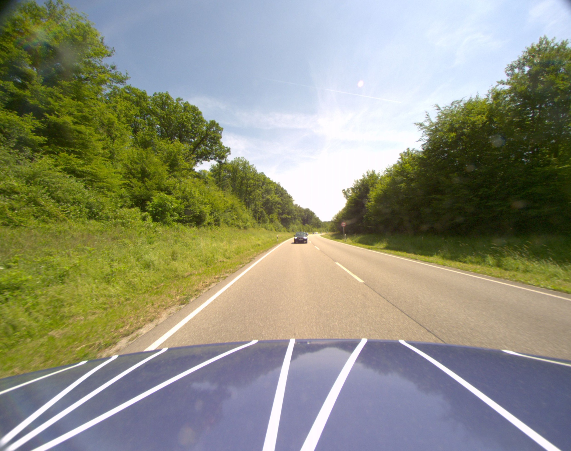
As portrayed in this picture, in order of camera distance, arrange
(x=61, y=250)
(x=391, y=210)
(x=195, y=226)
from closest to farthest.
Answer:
1. (x=61, y=250)
2. (x=195, y=226)
3. (x=391, y=210)

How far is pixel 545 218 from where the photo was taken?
1065 cm

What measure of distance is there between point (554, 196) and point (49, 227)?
23.1 metres

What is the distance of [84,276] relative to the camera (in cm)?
624

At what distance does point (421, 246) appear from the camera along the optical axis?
16599mm

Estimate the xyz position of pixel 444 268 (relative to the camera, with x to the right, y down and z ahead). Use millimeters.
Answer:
(6715, 1809, 8656)

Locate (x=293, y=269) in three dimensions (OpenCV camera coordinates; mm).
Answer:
(374, 1941, 9328)

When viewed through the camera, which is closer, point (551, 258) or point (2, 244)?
point (2, 244)

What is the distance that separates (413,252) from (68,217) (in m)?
19.5

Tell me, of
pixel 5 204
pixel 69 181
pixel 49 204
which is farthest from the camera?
pixel 69 181

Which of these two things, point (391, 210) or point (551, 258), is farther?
point (391, 210)

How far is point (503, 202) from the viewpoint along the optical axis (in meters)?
12.4

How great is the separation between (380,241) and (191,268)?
71.9ft

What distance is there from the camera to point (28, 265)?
5.90m

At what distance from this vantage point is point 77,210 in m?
10.6

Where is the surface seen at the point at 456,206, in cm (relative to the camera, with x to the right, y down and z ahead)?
(1277, -140, 1542)

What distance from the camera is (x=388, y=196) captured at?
2672cm

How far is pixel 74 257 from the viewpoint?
6.77m

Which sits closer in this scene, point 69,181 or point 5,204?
point 5,204

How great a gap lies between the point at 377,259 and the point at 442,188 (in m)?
11.9

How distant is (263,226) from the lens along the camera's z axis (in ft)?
205

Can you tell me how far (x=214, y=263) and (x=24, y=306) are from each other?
6942mm

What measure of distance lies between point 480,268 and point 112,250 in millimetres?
15802
